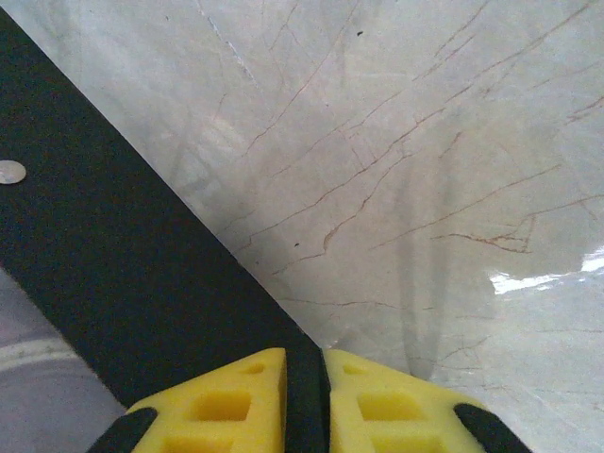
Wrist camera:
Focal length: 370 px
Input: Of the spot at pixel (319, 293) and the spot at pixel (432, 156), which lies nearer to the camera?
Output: The spot at pixel (432, 156)
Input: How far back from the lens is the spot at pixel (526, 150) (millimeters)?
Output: Around 76 mm
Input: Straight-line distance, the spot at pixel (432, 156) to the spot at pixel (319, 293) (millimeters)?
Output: Around 68 mm
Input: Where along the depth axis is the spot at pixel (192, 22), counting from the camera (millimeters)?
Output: Around 109 mm
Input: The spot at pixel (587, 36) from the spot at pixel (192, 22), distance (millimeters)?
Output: Around 97 mm
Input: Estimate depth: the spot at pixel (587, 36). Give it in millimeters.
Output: Around 62 mm
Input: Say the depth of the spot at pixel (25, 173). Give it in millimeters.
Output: Around 106 mm
